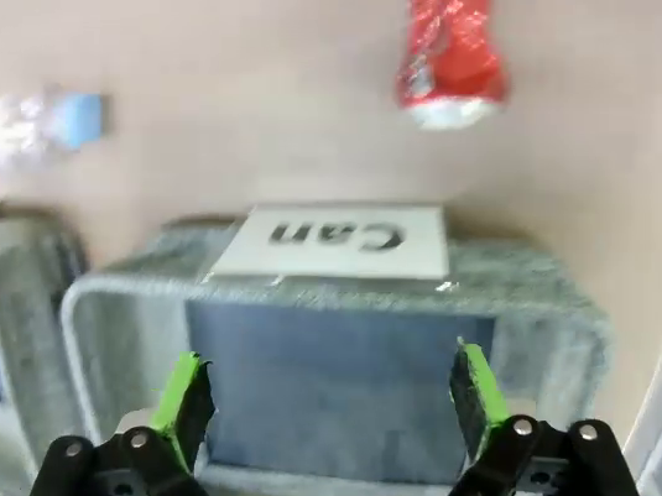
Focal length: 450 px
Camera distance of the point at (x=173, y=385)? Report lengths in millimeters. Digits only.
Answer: 114
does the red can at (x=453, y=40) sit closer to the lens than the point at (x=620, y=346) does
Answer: yes
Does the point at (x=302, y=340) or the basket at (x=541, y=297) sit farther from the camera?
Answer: point at (x=302, y=340)
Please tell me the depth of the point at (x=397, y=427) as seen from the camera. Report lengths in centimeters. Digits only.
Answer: 29.7
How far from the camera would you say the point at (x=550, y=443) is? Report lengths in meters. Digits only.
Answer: 0.091
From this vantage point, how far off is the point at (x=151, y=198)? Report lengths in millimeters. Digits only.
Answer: 285
